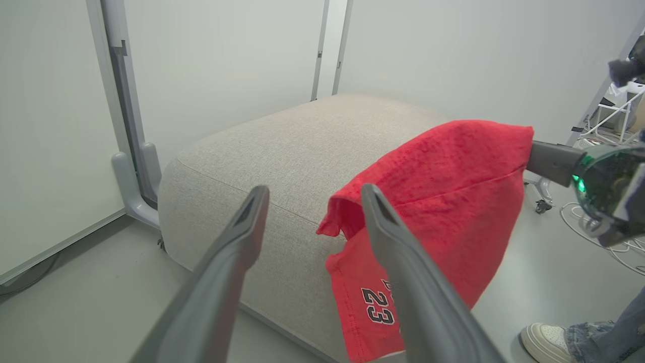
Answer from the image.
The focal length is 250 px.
[INFO] the point at (468, 105) range from camera: 44.6 in.
[INFO] the point at (514, 278) range from camera: 28.8 in.
[INFO] the point at (516, 310) range from camera: 24.9 in.
[INFO] the point at (124, 180) range from camera: 25.4 in.
[INFO] the point at (376, 150) range from camera: 20.2 in.
